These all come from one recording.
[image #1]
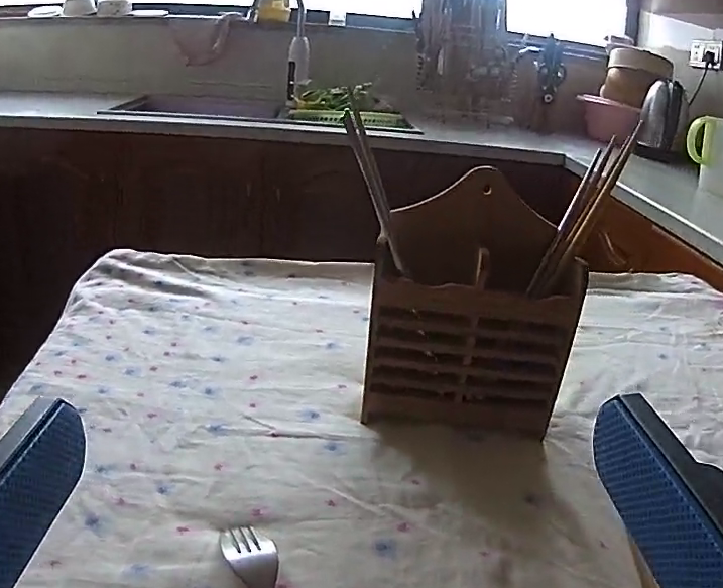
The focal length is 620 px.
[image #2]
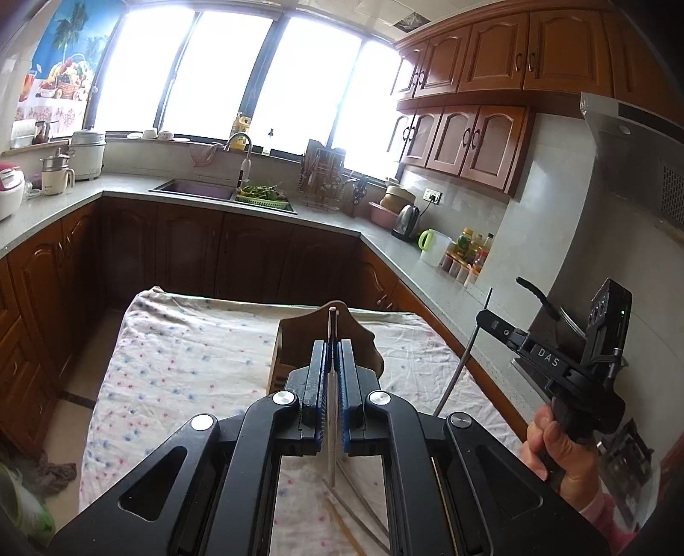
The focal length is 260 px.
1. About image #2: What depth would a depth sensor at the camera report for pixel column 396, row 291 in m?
1.035 meters
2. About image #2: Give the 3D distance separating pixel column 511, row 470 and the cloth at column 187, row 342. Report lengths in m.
0.504 meters
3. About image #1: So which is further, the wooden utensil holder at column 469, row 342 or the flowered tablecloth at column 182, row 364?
the flowered tablecloth
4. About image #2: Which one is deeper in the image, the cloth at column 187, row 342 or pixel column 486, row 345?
pixel column 486, row 345
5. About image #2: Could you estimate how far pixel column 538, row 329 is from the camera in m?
0.732 meters
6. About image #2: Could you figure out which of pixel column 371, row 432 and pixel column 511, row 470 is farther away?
pixel column 371, row 432
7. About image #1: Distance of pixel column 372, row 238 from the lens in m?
1.499 meters
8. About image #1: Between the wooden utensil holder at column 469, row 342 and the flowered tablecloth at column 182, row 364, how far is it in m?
0.234 meters
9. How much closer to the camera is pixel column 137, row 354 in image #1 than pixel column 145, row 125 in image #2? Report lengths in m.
0.846 meters
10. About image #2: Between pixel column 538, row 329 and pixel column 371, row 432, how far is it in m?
1.013 meters
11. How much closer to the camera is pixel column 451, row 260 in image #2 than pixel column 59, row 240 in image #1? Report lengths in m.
0.244 meters
